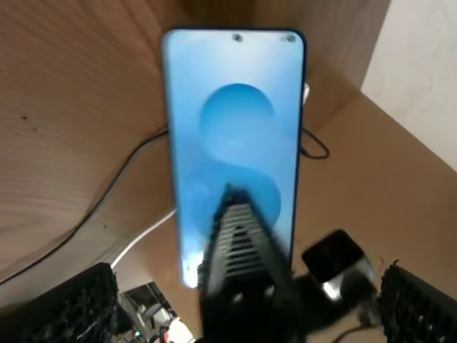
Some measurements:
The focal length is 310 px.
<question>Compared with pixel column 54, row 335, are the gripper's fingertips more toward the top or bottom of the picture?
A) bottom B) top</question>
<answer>B</answer>
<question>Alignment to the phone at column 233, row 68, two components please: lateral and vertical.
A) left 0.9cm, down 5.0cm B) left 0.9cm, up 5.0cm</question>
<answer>B</answer>
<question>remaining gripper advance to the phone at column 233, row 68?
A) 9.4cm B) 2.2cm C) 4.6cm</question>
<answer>A</answer>
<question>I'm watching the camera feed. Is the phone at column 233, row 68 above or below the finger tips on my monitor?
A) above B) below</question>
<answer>A</answer>
